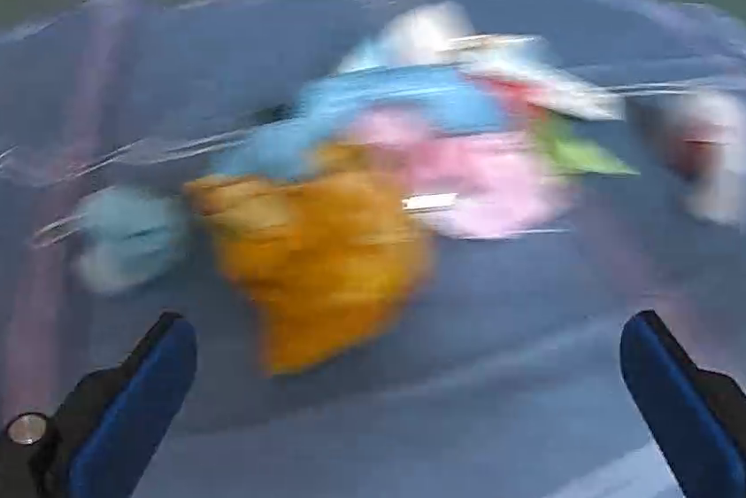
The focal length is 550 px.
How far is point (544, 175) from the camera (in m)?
0.324
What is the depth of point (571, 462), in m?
0.212
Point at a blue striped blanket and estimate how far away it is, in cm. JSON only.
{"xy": [339, 484], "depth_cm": 20.0}
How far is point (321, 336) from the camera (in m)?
0.241
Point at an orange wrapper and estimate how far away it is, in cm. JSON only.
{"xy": [322, 263], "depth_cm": 25.0}
